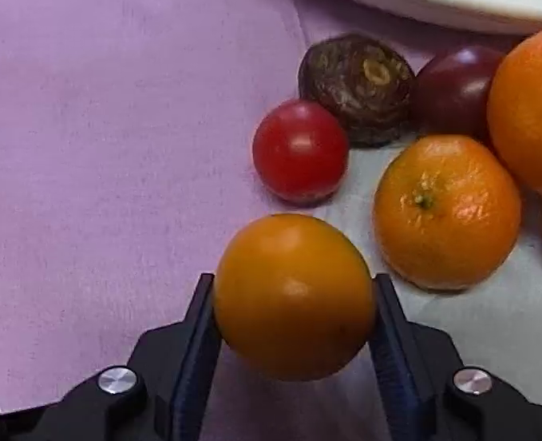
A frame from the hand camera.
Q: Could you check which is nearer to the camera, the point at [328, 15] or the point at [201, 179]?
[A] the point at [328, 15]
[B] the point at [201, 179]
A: B
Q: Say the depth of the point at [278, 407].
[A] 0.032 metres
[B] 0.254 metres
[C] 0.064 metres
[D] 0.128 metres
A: D
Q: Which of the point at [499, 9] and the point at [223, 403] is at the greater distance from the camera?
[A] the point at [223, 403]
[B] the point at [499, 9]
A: B
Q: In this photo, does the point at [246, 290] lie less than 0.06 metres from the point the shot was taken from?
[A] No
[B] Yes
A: A
